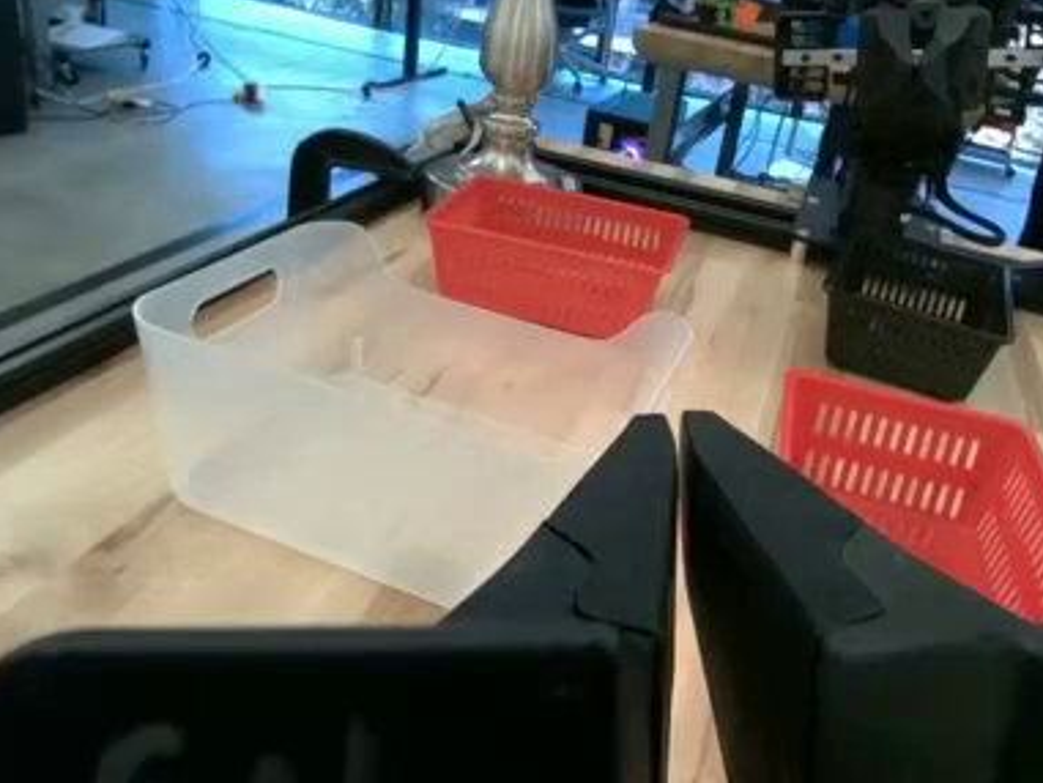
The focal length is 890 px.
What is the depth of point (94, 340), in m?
0.440
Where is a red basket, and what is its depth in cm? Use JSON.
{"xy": [932, 466], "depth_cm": 41.7}
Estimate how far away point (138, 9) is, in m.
4.869
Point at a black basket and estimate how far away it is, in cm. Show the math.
Pixel: (907, 313)
Endpoints: (828, 291), (1007, 341)
Size in pixels = √((1007 - 828)² + (341 - 291)²) = 186 px
Real size ≈ 10.5 cm
Depth = focal length · real size / size in pixels = 890 · 10.5 / 186 = 50.2 cm
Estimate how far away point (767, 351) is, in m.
0.572
